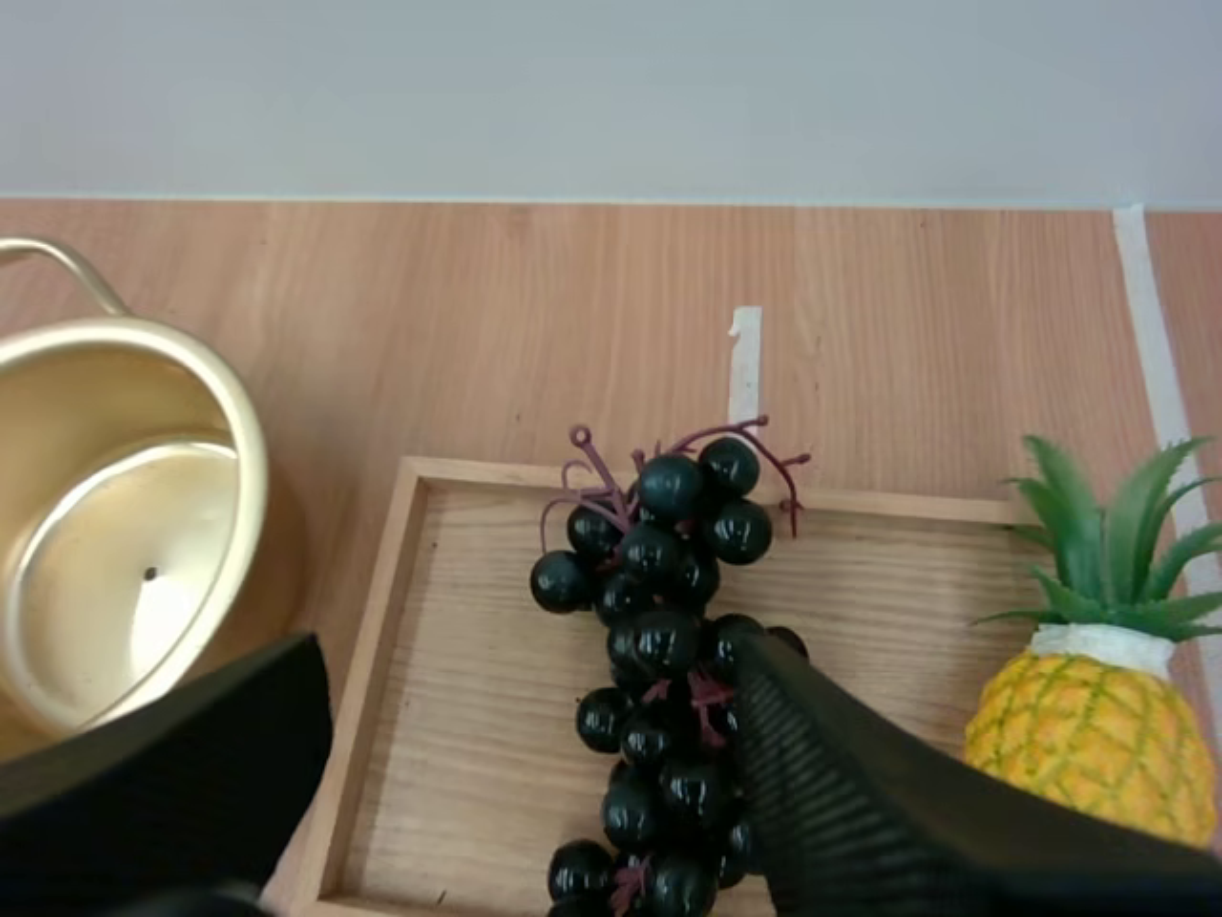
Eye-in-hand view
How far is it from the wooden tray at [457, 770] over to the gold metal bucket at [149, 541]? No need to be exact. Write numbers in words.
seventeen centimetres

